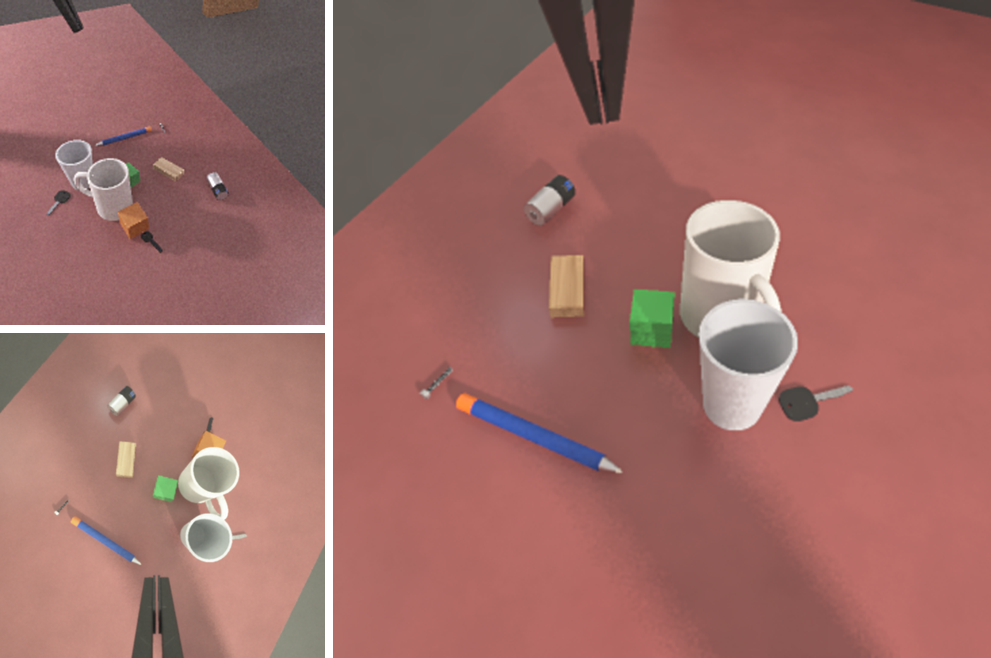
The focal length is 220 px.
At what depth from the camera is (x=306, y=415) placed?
45.9cm

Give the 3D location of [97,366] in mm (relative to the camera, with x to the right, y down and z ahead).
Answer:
(-123, -245, 422)

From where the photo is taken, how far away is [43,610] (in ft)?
1.150

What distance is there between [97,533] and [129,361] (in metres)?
0.332

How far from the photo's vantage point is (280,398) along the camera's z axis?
458 mm

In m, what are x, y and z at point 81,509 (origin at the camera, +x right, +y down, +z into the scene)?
(-0.139, 0.024, 0.380)

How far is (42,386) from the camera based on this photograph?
404 millimetres

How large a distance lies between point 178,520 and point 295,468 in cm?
25.0

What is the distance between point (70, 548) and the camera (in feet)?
1.211

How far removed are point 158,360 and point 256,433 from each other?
0.239 meters

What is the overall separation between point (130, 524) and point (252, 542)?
0.220 meters

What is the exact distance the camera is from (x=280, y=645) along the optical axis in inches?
45.34

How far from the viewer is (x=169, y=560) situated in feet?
1.265

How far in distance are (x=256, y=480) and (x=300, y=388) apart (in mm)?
221

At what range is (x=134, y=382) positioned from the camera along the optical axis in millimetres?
426

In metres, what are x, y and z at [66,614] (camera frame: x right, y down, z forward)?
(-0.154, 0.191, 0.354)

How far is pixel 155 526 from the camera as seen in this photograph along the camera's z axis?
15.40 inches

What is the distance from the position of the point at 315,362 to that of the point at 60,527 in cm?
60.4
